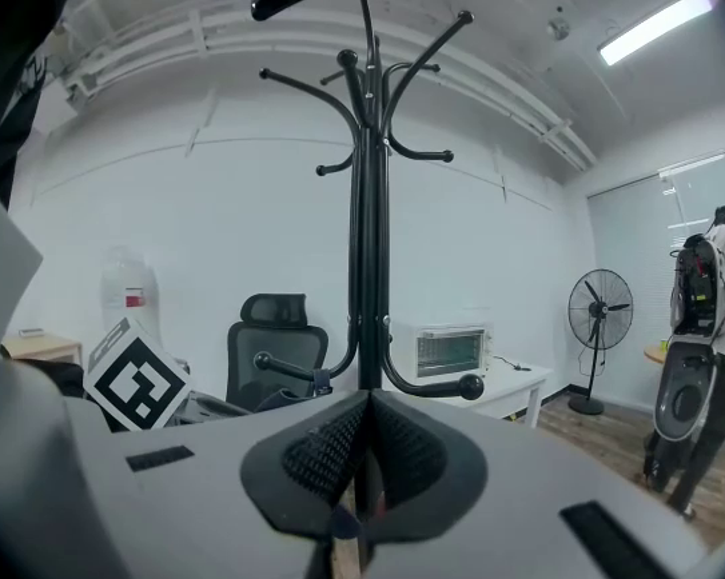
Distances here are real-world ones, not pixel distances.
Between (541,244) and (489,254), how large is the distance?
870mm

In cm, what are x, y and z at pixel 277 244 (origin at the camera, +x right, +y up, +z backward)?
(-50.1, 26.1, -112.5)

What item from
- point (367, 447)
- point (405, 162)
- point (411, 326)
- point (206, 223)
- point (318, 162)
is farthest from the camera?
point (405, 162)

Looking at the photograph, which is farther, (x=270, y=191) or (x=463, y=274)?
(x=463, y=274)

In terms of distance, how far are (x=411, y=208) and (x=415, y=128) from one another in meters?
0.809

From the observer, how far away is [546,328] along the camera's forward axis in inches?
64.20

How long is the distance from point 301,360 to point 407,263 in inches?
34.70

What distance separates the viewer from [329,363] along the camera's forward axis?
3.818 feet

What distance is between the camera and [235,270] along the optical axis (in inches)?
41.79

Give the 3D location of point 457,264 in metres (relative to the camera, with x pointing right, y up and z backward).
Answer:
(0.702, 0.184, -1.405)

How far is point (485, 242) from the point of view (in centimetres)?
148.4

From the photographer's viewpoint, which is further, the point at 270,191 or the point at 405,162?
the point at 405,162

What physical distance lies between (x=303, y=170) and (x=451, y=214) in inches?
43.90

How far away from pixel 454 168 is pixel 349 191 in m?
0.971

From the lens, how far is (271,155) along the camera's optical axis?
1.136 m

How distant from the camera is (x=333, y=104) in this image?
266 millimetres

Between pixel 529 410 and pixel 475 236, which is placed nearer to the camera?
pixel 529 410

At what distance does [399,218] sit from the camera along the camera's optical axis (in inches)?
51.89

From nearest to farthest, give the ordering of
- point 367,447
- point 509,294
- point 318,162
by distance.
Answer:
point 367,447, point 318,162, point 509,294

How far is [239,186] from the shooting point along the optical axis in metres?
1.082

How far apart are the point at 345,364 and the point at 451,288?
1.320 meters

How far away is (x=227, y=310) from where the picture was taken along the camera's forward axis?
3.408 feet

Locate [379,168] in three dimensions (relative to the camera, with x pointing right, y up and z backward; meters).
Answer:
(0.022, 0.163, -0.248)
